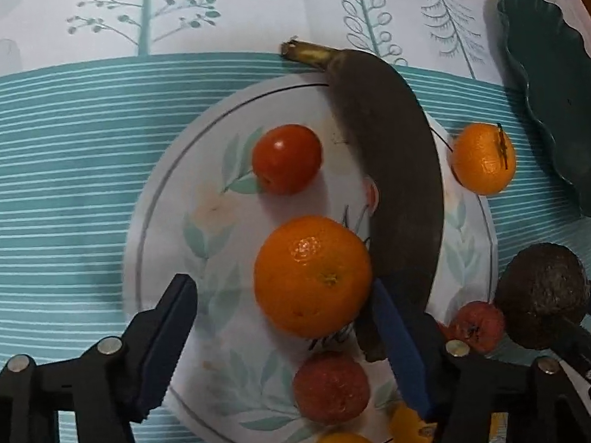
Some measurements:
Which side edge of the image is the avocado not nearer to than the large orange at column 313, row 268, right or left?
left
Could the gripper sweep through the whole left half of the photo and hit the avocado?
no
